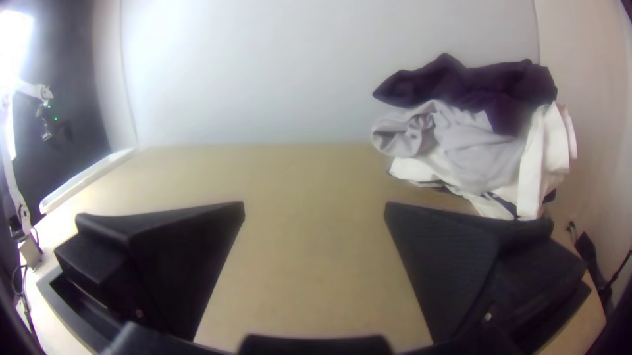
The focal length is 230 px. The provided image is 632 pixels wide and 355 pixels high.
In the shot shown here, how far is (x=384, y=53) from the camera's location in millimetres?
572

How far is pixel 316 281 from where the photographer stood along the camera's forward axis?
0.691 ft

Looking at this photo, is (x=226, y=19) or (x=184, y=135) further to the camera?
(x=184, y=135)

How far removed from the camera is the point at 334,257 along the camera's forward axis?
0.241 m

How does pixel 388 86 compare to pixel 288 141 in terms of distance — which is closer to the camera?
pixel 388 86

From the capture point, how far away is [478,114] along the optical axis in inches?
8.71

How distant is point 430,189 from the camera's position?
340mm

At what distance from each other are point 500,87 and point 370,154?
0.335 m

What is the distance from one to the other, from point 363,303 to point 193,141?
0.923m

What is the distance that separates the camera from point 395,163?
33.7 centimetres

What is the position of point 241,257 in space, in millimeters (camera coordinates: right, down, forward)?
(-94, 133, 249)

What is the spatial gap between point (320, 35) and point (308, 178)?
1.386 ft

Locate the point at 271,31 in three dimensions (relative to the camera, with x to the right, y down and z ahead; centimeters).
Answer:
(-14.0, -37.1, 62.3)

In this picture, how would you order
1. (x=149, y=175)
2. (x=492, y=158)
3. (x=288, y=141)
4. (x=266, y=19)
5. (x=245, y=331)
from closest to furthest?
(x=245, y=331) < (x=492, y=158) < (x=149, y=175) < (x=266, y=19) < (x=288, y=141)

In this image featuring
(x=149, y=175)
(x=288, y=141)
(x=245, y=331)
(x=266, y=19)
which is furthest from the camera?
(x=288, y=141)

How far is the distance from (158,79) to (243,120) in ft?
1.724

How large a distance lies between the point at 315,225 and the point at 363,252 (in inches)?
3.26

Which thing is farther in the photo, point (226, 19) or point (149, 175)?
point (226, 19)

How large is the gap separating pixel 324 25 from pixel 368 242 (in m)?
0.576

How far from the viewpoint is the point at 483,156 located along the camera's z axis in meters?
0.204

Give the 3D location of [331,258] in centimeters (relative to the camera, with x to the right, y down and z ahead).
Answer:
(1.7, 12.5, 24.0)

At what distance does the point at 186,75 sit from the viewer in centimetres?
76.3

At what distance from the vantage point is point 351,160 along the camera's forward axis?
1.580ft
